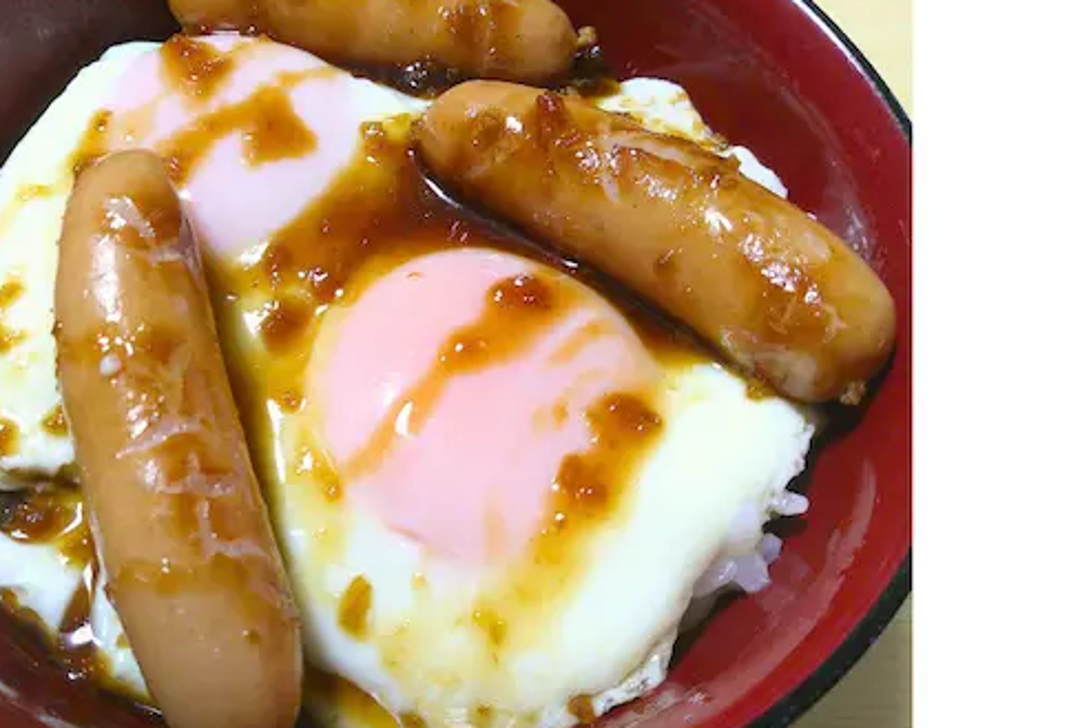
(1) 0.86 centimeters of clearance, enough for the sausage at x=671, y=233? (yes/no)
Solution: No
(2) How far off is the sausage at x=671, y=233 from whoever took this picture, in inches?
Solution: About 8.0 inches
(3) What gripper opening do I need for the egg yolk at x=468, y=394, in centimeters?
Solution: About 4.2 centimeters
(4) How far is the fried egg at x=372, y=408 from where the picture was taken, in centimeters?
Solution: About 20.1 centimeters
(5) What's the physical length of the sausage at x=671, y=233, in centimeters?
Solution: About 6.9 centimeters
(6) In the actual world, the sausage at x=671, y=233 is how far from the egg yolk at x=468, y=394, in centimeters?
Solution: About 3.4 centimeters
